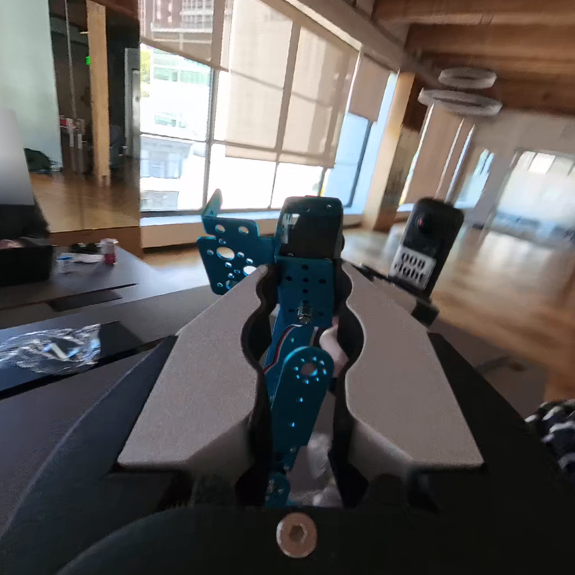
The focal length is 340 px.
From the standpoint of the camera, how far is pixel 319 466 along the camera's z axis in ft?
1.451

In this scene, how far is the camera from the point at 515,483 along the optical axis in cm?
5.7

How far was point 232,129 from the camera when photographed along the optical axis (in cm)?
434.0

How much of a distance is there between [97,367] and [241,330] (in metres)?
0.567

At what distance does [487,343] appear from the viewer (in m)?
0.852

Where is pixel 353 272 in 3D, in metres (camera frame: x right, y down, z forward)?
(0.024, -0.005, 0.121)

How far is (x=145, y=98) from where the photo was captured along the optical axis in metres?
3.508

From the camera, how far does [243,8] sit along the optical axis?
149.53 inches

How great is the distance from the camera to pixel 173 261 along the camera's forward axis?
12.219 feet

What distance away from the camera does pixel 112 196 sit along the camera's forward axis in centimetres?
295.7

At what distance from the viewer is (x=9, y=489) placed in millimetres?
366

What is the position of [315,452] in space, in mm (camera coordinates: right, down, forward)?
(40, 224, 456)

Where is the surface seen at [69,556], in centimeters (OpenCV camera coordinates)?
(-3.2, 4.1, 5.3)

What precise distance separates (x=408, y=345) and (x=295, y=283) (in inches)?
2.46

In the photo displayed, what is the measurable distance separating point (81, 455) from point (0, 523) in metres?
0.403
